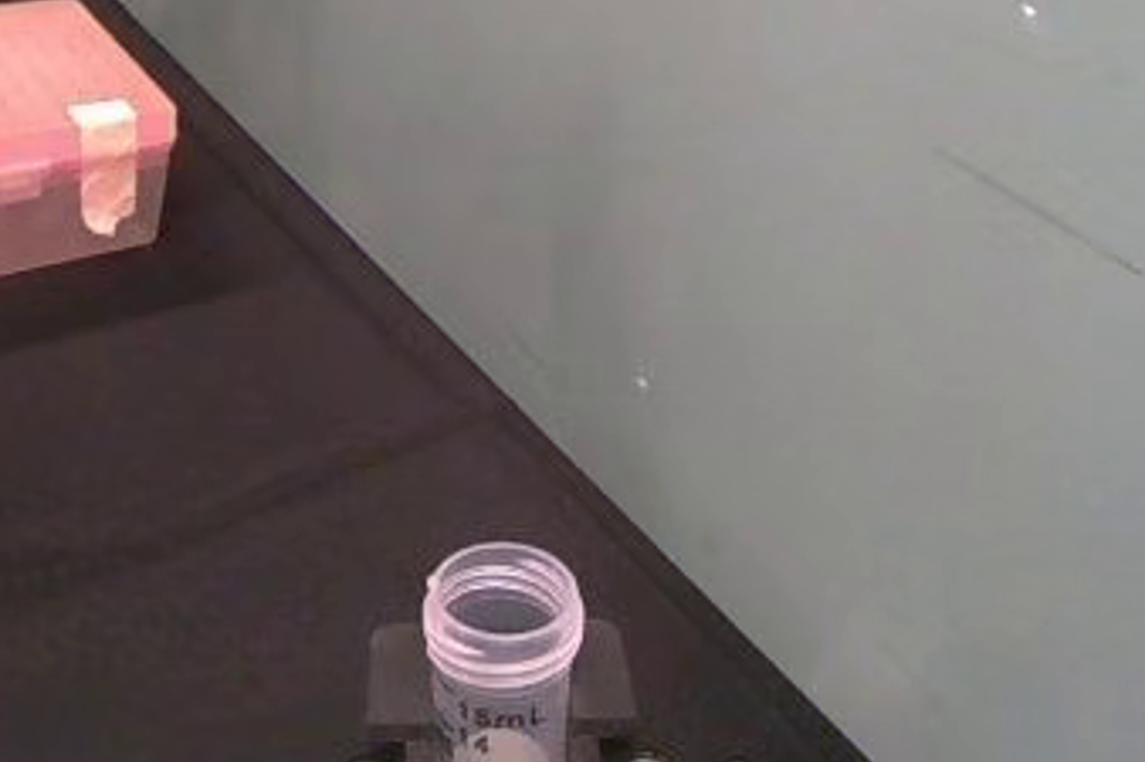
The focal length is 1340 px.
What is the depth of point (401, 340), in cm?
45.1
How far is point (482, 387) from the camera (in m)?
0.439
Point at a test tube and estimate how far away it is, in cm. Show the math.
Pixel: (503, 604)
Edge pixels: (442, 738), (564, 738)
Size in pixels = 564 - 442 = 122 px
Actual size ≈ 1.3 cm
Depth = focal length · actual size / size in pixels = 1340 · 1.3 / 122 = 14.3 cm
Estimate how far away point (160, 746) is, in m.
0.313
